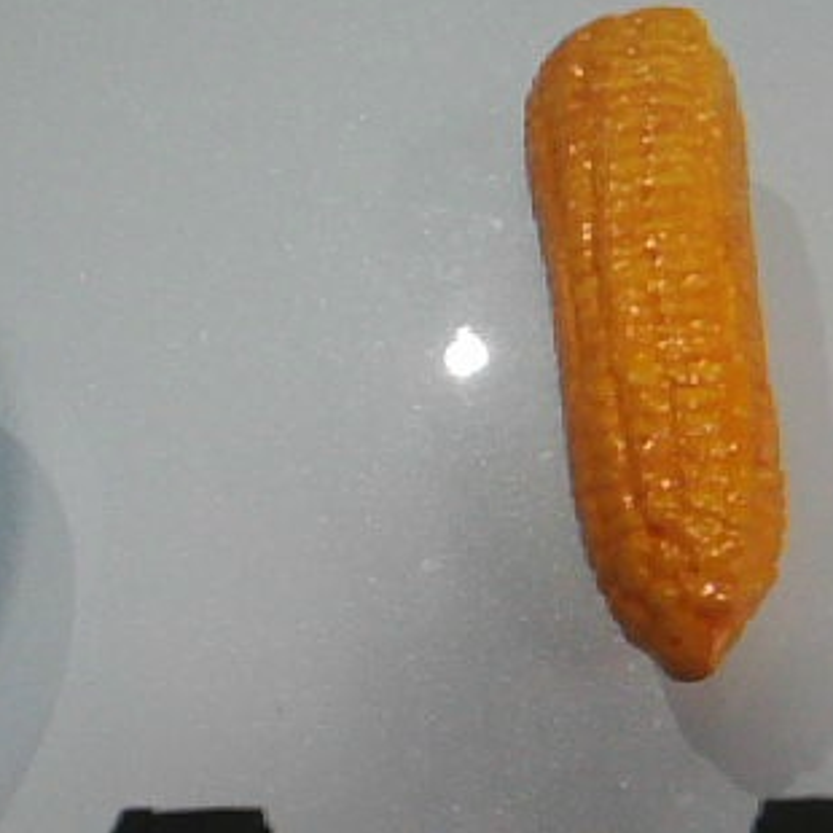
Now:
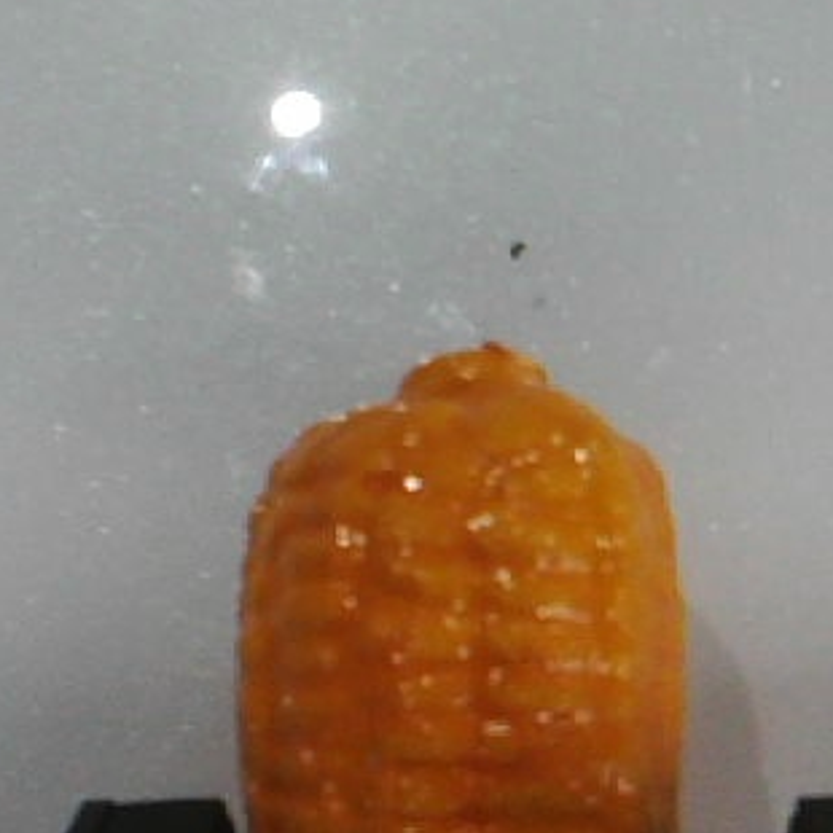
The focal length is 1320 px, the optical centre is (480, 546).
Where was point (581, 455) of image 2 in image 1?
[675, 11]
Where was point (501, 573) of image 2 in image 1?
[642, 52]
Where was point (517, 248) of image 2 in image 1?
hidden
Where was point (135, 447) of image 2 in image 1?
[449, 160]
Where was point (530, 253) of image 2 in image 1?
hidden
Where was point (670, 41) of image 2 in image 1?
out of view
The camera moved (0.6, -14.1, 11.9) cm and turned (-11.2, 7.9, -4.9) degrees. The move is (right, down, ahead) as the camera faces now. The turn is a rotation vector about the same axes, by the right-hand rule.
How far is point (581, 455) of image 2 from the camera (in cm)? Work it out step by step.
Match in image 1: (675, 11)
Lens distortion: small
Without the rotation = (675, 11) rotated by (11.2, -7.9, 4.9) degrees = (563, -296)
Shift in y = -296 - 455 = -751 px
Pixels from centre = -296 - 546 = -842 px
Depth = (focal length * move down - pixels from centre * move ahead) / shift = (1320 * (-14.1) - (-842) * 11.9) / (-751) = (-18612 - (-10019.8)) / (-751) = -8592.2 / (-751) = 11.4 cm
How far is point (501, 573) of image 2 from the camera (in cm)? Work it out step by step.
Match in image 1: (642, 52)
Lens distortion: small
Without the rotation = (642, 52) rotated by (11.2, -7.9, 4.9) degrees = (523, -253)
Shift in y = -253 - 573 = -826 px
Pixels from centre = -253 - 546 = -799 px
Depth = (focal length * move down - pixels from centre * move ahead) / shift = (1320 * (-14.1) - (-799) * 11.9) / (-826) = (-18612 - (-9508.1)) / (-826) = -9103.9 / (-826) = 11.0 cm
